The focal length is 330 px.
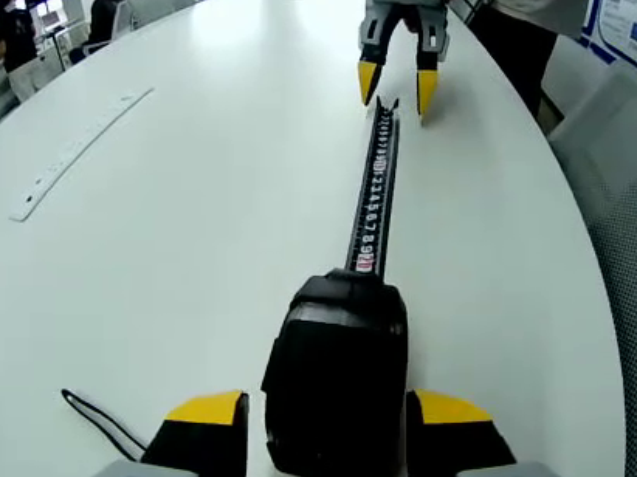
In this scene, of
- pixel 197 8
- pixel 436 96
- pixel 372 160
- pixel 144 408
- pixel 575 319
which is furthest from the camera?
pixel 197 8

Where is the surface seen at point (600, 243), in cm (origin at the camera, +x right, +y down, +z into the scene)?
(31.5, 0.4, 26.5)

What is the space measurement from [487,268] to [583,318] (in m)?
0.09

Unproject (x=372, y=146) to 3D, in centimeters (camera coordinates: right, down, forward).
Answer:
(4.9, -8.4, 28.7)

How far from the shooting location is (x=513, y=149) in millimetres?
303

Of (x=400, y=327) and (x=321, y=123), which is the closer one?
(x=400, y=327)

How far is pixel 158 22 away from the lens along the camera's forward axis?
98.2 centimetres

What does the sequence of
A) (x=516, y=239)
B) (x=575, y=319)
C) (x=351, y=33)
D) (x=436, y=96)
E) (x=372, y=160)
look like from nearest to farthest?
(x=575, y=319), (x=516, y=239), (x=372, y=160), (x=436, y=96), (x=351, y=33)

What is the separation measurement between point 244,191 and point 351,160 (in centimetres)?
9.7

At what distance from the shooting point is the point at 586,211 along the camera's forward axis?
29.8 centimetres

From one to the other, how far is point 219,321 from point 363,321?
125 millimetres

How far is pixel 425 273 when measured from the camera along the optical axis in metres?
0.20

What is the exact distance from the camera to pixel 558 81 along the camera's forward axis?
1.82 meters

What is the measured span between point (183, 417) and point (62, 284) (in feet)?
0.67

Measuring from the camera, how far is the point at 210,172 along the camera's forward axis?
28.0 cm

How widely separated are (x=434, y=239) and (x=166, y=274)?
0.19 metres

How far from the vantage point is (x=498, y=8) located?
0.76 metres

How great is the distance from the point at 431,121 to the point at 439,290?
22.0cm

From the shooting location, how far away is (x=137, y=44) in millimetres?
736

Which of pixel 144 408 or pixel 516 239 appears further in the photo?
pixel 516 239

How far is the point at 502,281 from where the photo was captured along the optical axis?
0.648ft

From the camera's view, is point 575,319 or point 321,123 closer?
point 575,319

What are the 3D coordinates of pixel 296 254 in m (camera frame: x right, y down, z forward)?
(-0.015, 0.011, 0.217)
